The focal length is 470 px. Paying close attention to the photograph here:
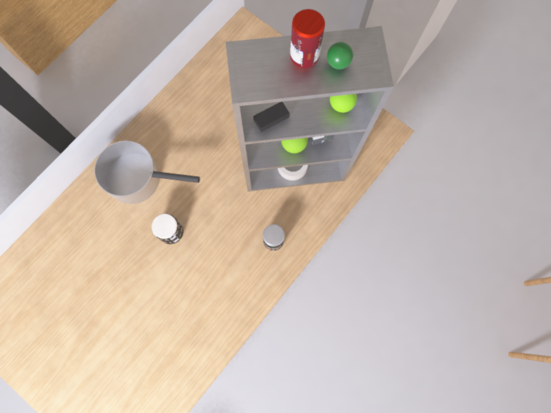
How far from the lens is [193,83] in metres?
1.808

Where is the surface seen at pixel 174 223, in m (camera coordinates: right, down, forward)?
(-0.334, 0.056, 1.557)

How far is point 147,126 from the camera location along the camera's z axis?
176.3cm

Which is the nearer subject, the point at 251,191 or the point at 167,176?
the point at 167,176

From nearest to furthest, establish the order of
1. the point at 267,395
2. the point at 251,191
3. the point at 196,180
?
the point at 196,180 < the point at 251,191 < the point at 267,395

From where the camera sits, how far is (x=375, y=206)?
2575mm

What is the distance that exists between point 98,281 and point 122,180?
368 millimetres

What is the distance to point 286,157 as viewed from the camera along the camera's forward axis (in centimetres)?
147.9

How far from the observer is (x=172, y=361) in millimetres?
1562

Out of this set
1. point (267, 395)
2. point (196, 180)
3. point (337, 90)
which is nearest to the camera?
point (337, 90)

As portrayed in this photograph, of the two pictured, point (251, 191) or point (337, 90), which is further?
point (251, 191)

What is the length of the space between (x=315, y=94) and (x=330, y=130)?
23.8 cm

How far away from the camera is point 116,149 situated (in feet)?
5.468

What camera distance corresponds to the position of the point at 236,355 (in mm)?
2380

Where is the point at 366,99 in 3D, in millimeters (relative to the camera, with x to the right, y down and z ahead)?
(236, -280, 1226)

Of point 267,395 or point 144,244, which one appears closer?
point 144,244

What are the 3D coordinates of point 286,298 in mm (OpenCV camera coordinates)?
(59, 480, 2452)

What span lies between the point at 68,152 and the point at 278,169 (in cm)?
71.7

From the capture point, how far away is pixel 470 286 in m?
2.476

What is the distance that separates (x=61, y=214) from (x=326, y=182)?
3.136ft

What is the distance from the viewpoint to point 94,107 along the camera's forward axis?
2702 mm

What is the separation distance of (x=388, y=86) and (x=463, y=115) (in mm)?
1891

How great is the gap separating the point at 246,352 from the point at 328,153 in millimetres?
1316
